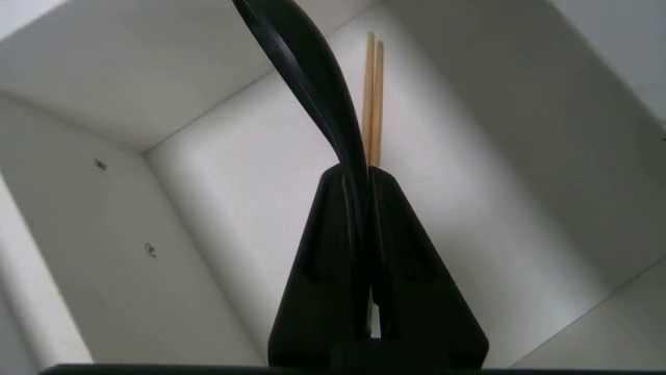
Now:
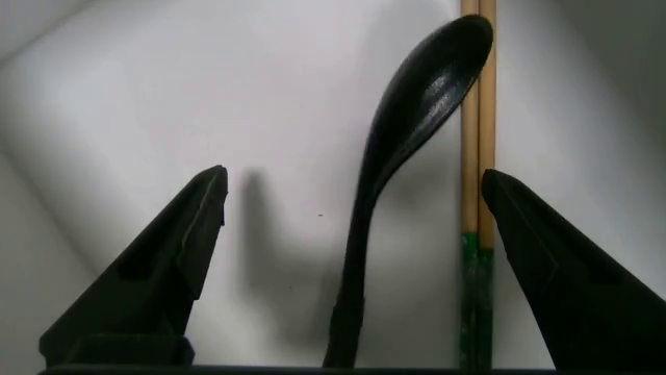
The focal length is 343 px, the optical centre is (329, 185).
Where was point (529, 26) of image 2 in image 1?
[466, 121]
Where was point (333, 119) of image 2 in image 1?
hidden
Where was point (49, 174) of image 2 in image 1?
[180, 201]
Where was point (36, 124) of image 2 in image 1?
[175, 172]
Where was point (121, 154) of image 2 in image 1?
[221, 190]
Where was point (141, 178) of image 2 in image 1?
[232, 205]
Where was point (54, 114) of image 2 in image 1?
[186, 166]
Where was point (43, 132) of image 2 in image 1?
[178, 177]
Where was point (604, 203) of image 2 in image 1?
[515, 228]
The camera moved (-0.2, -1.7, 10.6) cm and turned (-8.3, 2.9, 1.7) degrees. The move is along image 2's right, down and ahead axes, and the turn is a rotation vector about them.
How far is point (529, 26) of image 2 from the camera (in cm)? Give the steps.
Same point in image 1: (466, 121)
Lens distortion: small
With the camera's turn undone = (466, 121) rotated by (8.3, -2.9, -1.7) degrees = (448, 66)
Shift in x = 448 − 529 = -81 px
Pixels from centre = 448 − 329 = 119 px
Depth = (focal length × move right − pixels from centre × move ahead) ÷ shift = (343 × (-0.2) − 119 × 10.6) ÷ (-81) = (-68.6 − 1261.4) ÷ (-81) = -1330 ÷ (-81) = 16.4 cm
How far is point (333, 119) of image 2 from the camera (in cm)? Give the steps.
Same point in image 1: hidden, so can't triangulate
Depth by eye ≈ 16.4 cm
